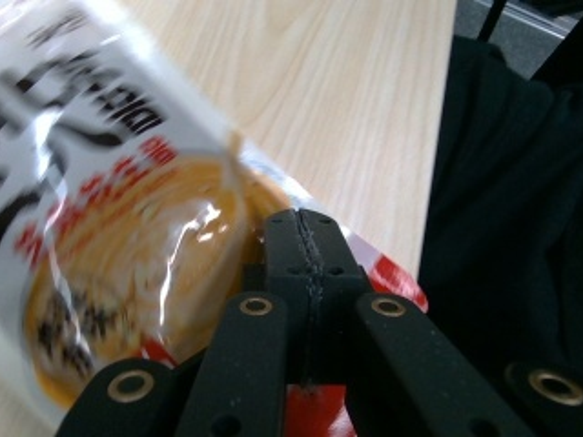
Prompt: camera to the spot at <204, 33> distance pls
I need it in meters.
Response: 0.14 m

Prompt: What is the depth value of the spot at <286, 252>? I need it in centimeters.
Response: 8 cm

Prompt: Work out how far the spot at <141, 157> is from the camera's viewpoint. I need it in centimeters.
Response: 10 cm

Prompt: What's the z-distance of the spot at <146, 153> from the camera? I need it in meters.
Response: 0.10 m

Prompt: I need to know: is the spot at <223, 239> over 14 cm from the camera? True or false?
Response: false

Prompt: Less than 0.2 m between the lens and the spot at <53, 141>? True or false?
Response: true

